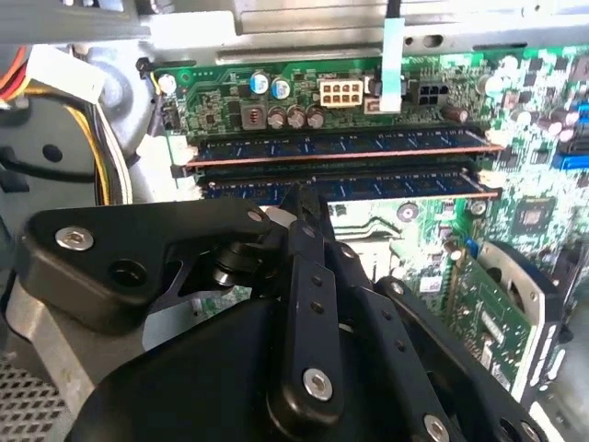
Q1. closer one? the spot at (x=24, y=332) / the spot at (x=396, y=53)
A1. the spot at (x=24, y=332)

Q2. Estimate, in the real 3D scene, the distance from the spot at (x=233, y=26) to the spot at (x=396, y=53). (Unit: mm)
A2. approx. 73mm

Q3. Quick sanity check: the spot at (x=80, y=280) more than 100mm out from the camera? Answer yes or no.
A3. no

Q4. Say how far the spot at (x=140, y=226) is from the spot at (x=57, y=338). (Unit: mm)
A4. approx. 27mm

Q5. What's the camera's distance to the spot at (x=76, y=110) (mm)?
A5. approx. 171mm

